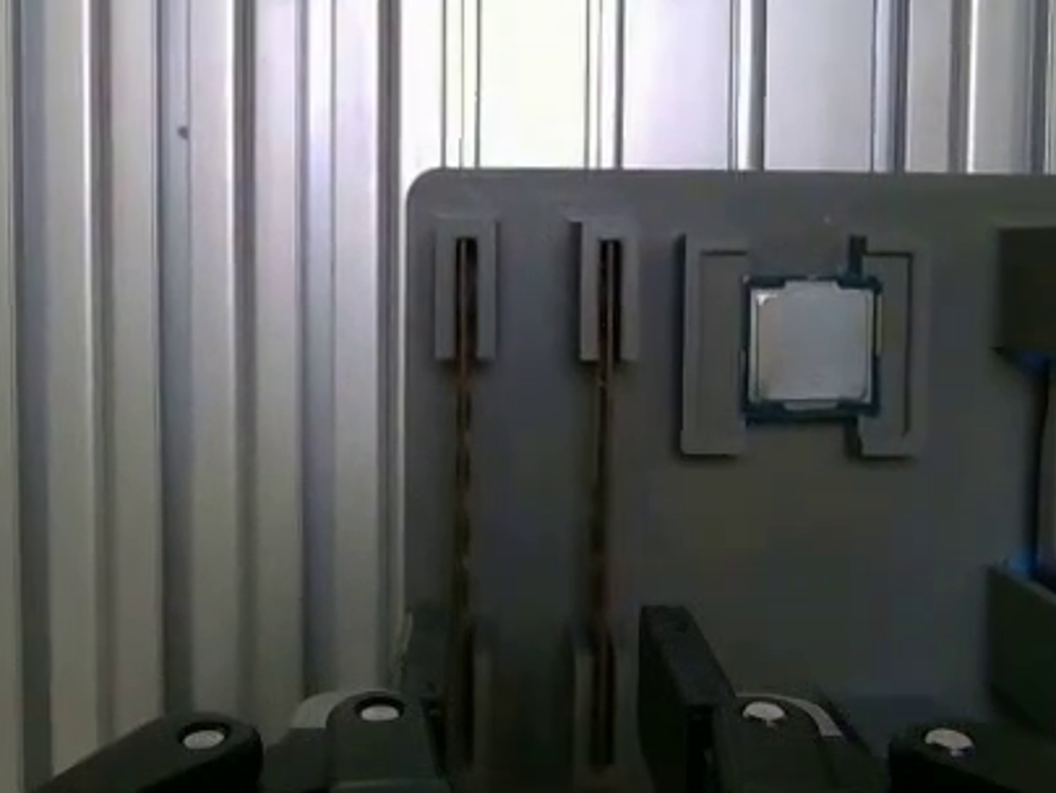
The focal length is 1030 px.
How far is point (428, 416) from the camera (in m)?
0.279
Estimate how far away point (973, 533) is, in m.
0.280
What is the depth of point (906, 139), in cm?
28.1
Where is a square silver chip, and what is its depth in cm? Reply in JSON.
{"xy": [814, 332], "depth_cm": 26.5}
